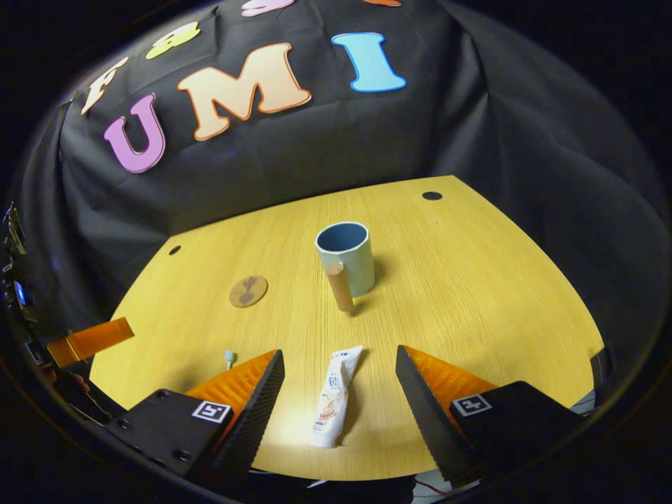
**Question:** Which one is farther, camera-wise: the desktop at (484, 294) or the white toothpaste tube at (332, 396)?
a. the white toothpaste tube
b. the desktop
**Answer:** b. the desktop

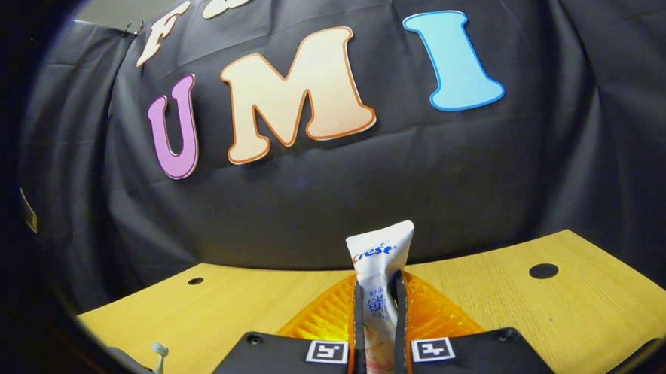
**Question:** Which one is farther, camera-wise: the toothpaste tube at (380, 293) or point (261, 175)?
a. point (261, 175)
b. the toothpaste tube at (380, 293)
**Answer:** a. point (261, 175)

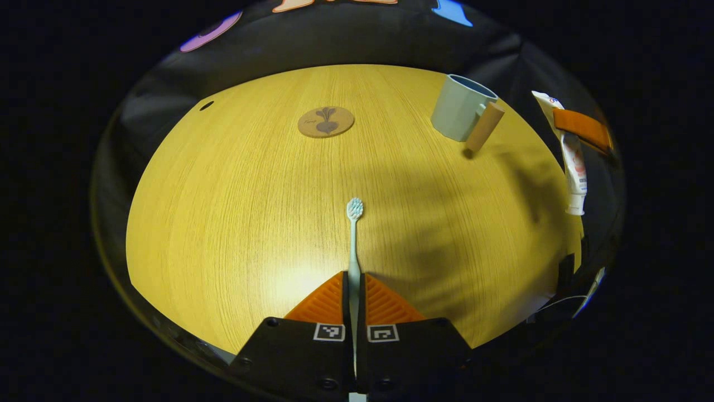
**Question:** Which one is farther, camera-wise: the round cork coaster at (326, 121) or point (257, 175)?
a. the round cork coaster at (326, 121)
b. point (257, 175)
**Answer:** a. the round cork coaster at (326, 121)

